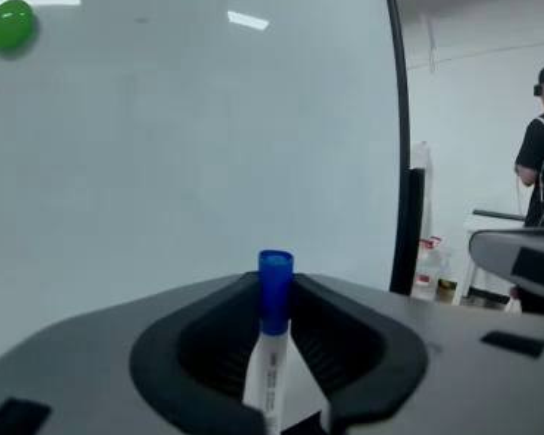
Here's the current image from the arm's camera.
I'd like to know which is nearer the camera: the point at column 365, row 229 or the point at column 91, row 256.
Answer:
The point at column 91, row 256 sits closer.
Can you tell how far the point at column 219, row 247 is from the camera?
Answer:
It's about 14.4 cm away.
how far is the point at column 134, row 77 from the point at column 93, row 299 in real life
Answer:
Estimated: 13.0 cm.
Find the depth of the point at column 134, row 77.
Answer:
9.3 cm or so.
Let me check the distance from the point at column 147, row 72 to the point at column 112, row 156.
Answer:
It comes to 5.1 cm.
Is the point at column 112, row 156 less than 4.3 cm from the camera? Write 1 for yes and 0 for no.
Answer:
0
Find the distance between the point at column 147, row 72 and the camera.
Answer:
Roughly 9.6 cm from the viewpoint.
